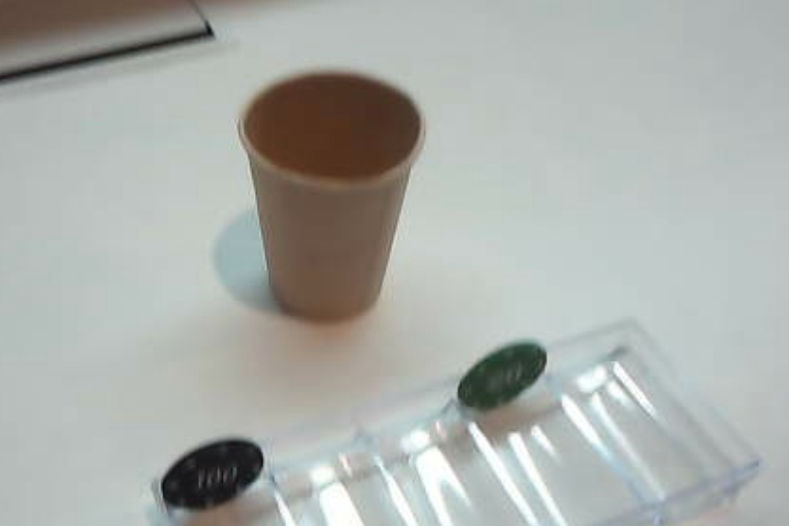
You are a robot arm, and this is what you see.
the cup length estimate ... 10 centimeters
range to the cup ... 37 centimeters
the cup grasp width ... 6 centimeters
